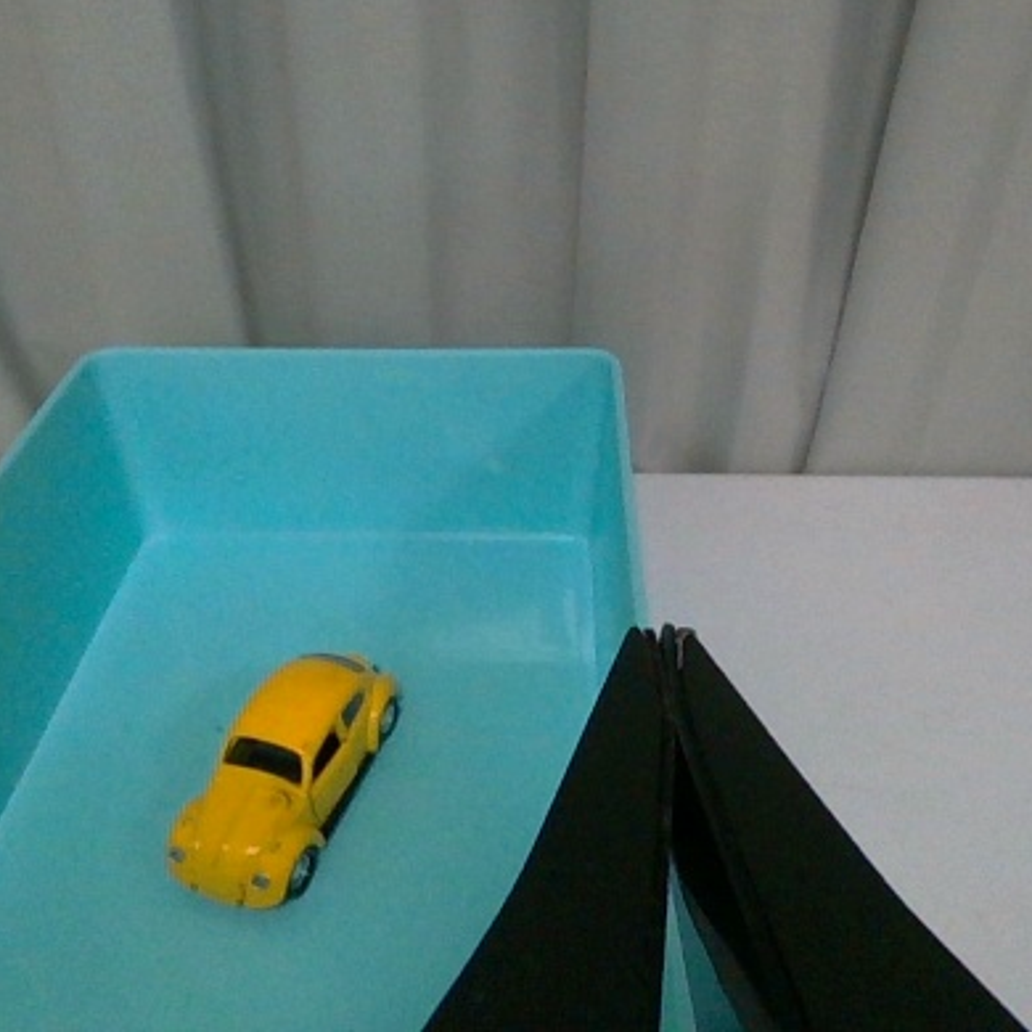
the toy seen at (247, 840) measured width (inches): 2
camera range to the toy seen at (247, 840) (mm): 348
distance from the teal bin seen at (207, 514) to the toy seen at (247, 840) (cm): 21
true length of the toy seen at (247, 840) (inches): 4
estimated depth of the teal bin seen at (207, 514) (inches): 21
